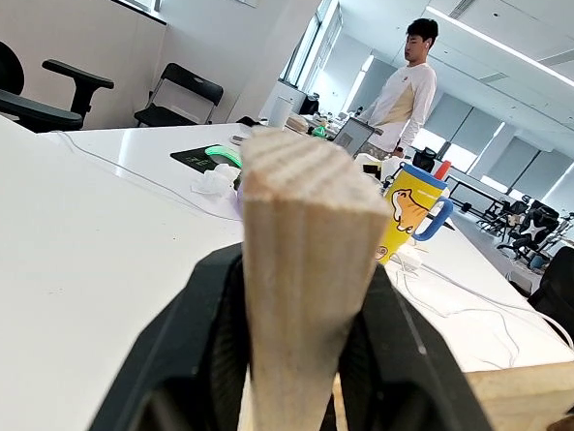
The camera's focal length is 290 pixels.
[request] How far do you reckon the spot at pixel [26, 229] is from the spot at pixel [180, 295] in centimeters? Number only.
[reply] 29.5
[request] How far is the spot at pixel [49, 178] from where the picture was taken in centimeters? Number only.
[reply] 34.2
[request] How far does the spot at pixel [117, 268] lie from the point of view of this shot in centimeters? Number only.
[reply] 27.0
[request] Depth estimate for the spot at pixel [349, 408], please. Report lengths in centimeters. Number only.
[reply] 6.5
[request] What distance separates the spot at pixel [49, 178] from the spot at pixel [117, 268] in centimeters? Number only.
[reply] 16.5
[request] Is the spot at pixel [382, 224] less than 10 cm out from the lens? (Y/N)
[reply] Y.
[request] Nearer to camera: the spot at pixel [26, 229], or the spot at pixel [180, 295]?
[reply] spot at pixel [180, 295]
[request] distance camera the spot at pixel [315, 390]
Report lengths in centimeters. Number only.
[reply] 7.5
